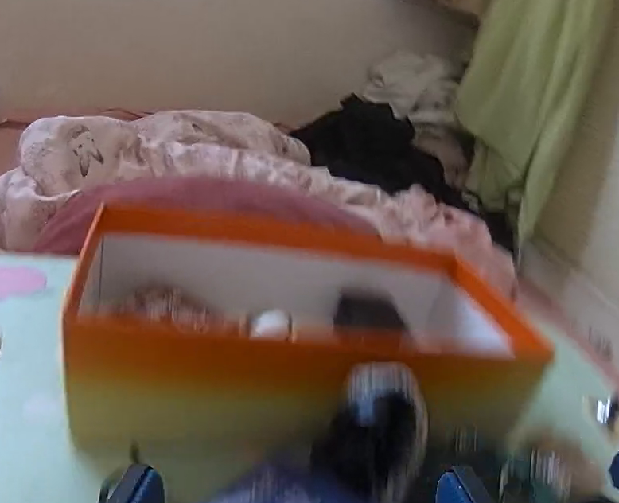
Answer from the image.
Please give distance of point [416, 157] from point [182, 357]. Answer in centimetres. 110.8 cm
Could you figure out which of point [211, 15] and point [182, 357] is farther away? Point [211, 15]
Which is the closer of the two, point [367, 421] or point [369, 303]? Point [367, 421]
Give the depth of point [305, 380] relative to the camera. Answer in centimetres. 19.1 cm
